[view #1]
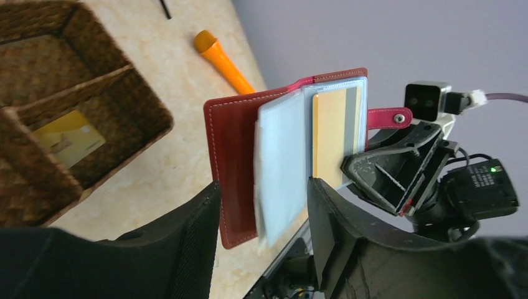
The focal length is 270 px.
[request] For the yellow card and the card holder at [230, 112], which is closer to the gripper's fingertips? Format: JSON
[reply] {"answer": "card holder"}
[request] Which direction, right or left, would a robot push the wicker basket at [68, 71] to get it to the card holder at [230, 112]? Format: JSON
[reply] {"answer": "right"}
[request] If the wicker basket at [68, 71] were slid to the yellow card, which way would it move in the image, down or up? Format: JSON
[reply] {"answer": "down"}
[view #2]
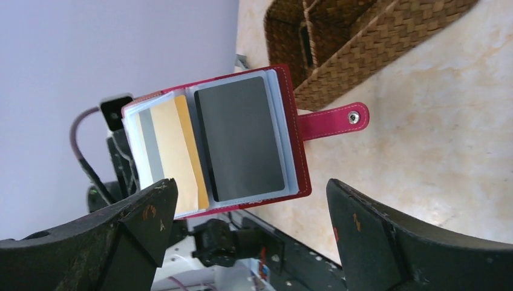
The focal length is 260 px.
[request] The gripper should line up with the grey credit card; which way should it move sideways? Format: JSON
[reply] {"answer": "left"}
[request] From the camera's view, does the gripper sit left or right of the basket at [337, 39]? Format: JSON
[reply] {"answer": "left"}
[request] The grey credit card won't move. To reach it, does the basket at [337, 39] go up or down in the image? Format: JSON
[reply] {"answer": "down"}
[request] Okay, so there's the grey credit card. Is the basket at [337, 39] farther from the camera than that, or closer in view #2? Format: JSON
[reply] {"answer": "farther"}
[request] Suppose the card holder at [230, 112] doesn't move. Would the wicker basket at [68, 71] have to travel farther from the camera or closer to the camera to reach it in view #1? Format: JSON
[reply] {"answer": "closer"}
